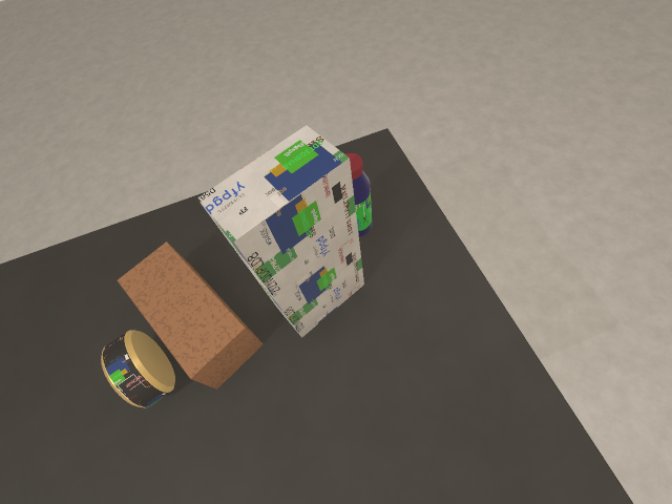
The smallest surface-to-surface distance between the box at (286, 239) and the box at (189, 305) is 4.1 centimetres.
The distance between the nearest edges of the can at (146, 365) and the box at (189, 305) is 1.8 centimetres.
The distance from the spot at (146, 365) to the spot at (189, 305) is 7.5 centimetres.
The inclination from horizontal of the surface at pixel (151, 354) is 90°.
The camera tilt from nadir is 30°.
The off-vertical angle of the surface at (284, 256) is 0°.
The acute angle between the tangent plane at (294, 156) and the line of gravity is 90°.
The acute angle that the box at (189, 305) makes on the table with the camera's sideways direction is 45°.
